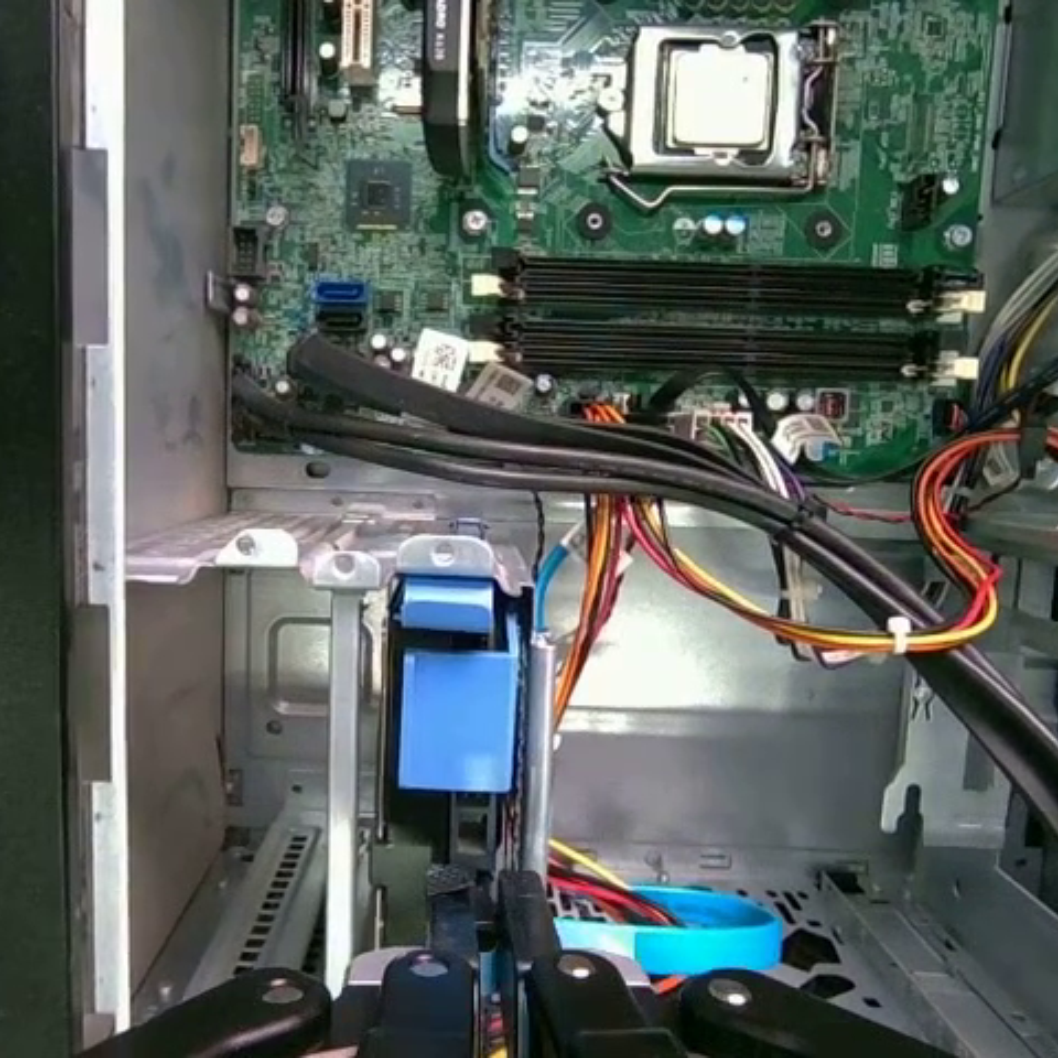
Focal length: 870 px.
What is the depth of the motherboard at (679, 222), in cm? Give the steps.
True size: about 24.5 cm
Edge pixels: (233, 198), (974, 239)
Size in the image = sqrt((974 - 233)^2 + (239 - 198)^2) = 742 px
Distance from the camera = focal length * true size / size in the image = 870 * 24.5 / 742 = 28.7 cm
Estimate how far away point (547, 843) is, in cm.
17.5
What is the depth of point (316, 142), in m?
0.288
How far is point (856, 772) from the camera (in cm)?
32.2
